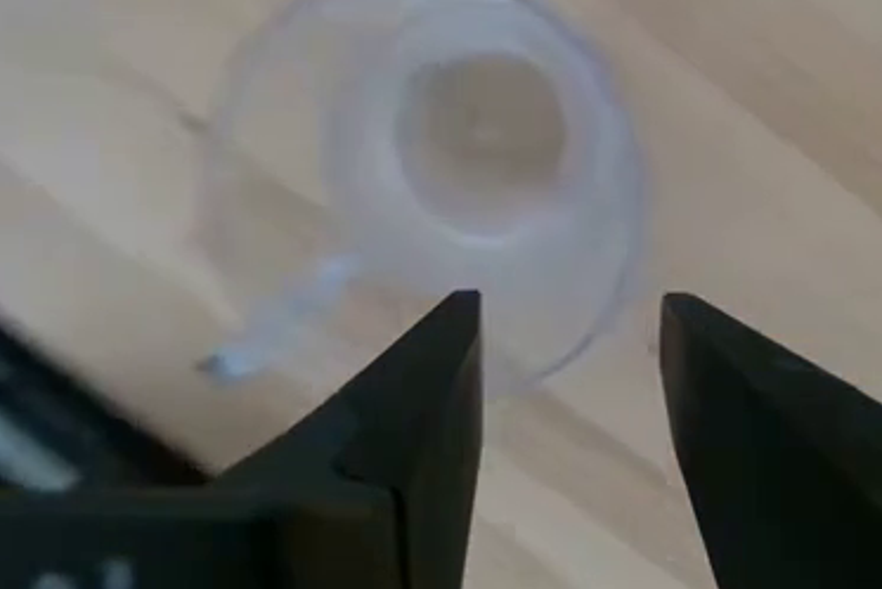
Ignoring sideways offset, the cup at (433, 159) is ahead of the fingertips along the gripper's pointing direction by 10.1 cm.
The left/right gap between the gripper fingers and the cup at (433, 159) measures 3.2 cm to the left.
